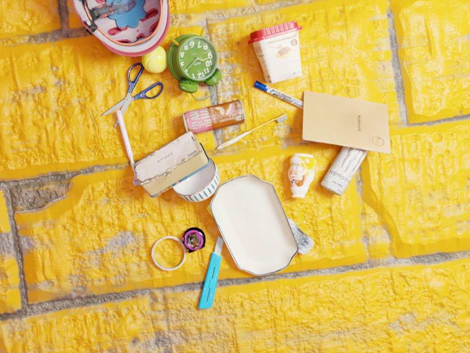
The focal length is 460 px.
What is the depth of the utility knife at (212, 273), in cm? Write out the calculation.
Edges: (220, 236), (204, 308)
Actual span parallel to the image plane ≈ 18.5 cm
Apparent span = √((220 − 204)² + (308 − 236)²) = 74 px
Distance = focal length × actual span ÷ apparent span = 460 × 18.5 ÷ 74 = 115.0 cm
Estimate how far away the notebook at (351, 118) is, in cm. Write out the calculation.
Edges: (303, 114), (389, 129)
Actual span parallel to the image plane ≈ 20.8 cm
Apparent span = √((389 − 303)² + (129 − 114)²) = 87 px
Distance = focal length × actual span ÷ apparent span = 460 × 20.8 ÷ 87 = 110.0 cm
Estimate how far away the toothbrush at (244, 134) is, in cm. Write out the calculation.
Edges: (216, 147), (286, 115)
Actual span parallel to the image plane ≈ 19.0 cm
Apparent span = √((286 − 216)² + (147 − 115)²) = 77 px
Distance = focal length × actual span ÷ apparent span = 460 × 19.0 ÷ 77 = 113.5 cm
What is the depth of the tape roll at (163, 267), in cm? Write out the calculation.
Edges: (150, 252), (187, 252)
Actual span parallel to the image plane ≈ 9.1 cm
Apparent span = 187 − 150 = 37 px
Distance = focal length × actual span ÷ apparent span = 460 × 9.1 ÷ 37 = 113.1 cm
